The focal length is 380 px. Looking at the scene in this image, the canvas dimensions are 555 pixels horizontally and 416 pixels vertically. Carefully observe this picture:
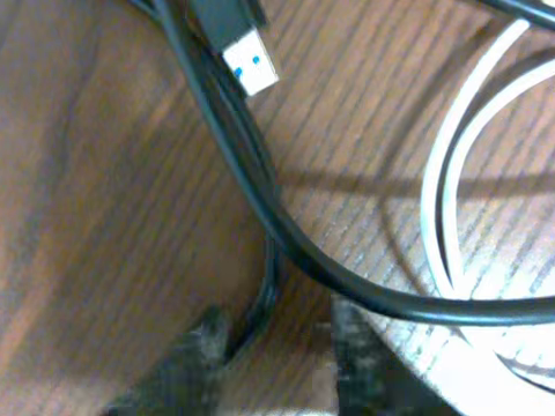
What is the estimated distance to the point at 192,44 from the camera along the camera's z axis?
0.278 ft

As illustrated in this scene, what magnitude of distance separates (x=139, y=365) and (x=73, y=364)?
19 mm

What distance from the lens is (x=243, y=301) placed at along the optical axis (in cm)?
9.9

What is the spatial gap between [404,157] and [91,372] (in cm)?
10.1

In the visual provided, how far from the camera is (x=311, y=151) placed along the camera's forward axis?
0.096 meters

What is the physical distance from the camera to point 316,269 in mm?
72

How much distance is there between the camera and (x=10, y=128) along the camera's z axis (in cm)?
10.0

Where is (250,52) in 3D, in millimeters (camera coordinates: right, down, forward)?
(-6, -36, 87)

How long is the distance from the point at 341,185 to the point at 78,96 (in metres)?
0.074

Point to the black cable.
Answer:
(253, 173)

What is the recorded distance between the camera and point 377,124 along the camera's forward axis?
9.5cm

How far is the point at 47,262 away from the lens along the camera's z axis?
0.101 meters

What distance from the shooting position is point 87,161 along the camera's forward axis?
0.326 ft

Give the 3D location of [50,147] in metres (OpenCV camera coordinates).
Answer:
(-0.061, -0.016, 0.100)

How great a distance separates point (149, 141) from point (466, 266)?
87 millimetres

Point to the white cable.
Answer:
(443, 173)

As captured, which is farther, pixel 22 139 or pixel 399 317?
pixel 22 139
